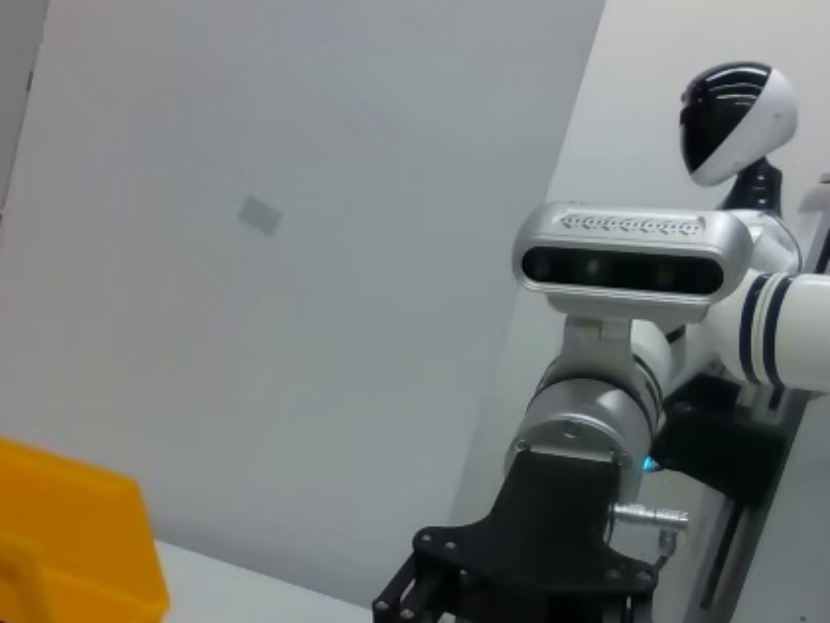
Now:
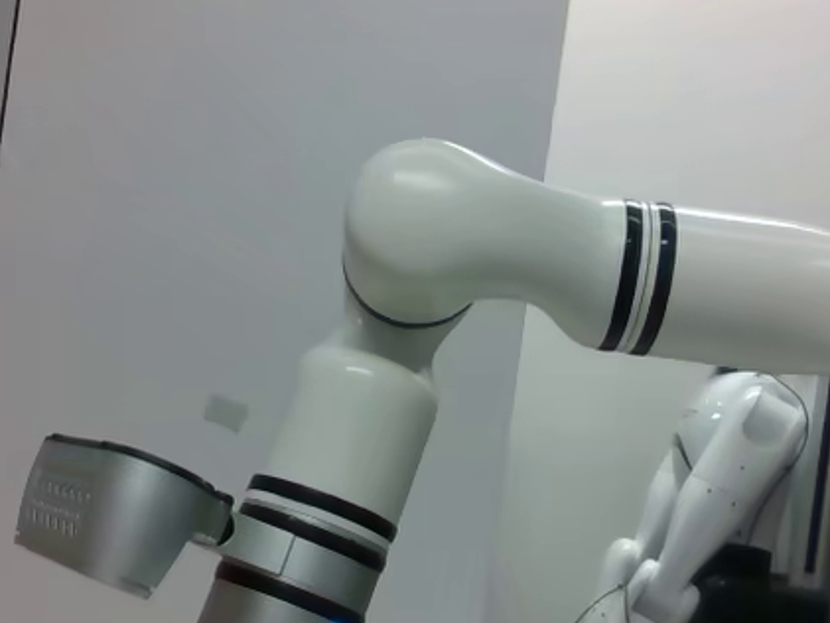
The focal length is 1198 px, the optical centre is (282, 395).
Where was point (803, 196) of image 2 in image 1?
out of view
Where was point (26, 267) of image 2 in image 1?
[81, 45]
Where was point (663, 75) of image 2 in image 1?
out of view
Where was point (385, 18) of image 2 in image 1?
out of view
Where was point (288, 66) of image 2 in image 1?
out of view
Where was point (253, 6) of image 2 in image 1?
out of view
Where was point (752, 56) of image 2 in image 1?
out of view
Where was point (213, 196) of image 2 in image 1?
out of view
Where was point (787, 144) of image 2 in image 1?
out of view
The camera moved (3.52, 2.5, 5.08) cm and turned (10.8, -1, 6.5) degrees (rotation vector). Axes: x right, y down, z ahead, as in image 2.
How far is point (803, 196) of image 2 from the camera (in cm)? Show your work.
In image 1: out of view, so can't triangulate
Depth ≈ 231.6 cm
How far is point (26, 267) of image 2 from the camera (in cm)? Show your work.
In image 1: (81, 45)
Lens distortion: small
Without the rotation = (81, 45) rotated by (-10.8, 1, -6.5) degrees = (85, 303)
Parallax in x = 85 − 26 = 59 px
Pixels from centre = 85 − 282 = -197 px
Depth = (focal length × move right − pixels from centre × move ahead) ÷ parallax = (1198 × 3.52 − (-197) × 5.08) ÷ 59 = (4216.96 − (-1000.76)) ÷ 59 = 5217.72 ÷ 59 = 88.4 cm
